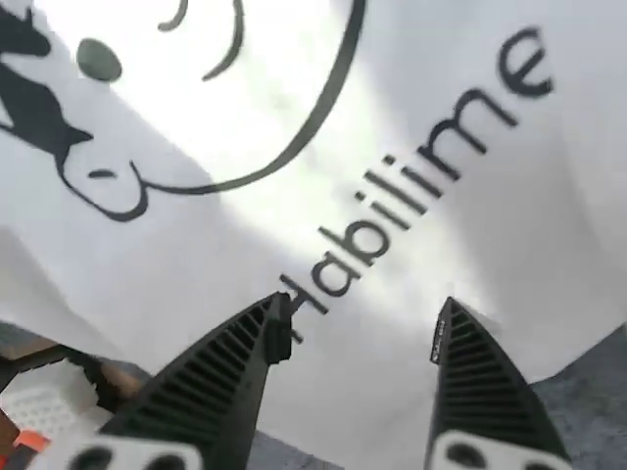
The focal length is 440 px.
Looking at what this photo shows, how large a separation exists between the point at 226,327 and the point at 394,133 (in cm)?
6.5

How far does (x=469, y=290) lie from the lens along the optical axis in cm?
13.2

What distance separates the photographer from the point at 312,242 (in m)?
0.135

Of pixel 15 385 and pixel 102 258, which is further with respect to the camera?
pixel 15 385

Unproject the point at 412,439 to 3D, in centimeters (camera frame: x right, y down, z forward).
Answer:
(3.7, 8.5, 18.5)

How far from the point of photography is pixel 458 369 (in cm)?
9.8

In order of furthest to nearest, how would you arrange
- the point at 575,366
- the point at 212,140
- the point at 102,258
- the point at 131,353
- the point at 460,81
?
the point at 131,353 > the point at 102,258 > the point at 575,366 > the point at 212,140 > the point at 460,81

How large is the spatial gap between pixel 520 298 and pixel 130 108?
0.123 metres

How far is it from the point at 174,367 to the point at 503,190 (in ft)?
0.290

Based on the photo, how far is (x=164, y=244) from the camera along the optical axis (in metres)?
0.150

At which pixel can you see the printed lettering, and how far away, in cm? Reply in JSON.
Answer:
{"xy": [415, 205], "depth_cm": 11.9}

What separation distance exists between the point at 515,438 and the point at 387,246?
62mm

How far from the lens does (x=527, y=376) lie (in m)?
0.148

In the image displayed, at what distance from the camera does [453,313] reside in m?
0.122

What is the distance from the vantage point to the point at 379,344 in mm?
155

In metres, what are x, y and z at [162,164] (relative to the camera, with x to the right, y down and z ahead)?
(-0.047, -0.021, 0.130)

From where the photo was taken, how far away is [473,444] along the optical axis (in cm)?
7.4

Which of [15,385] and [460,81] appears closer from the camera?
[460,81]
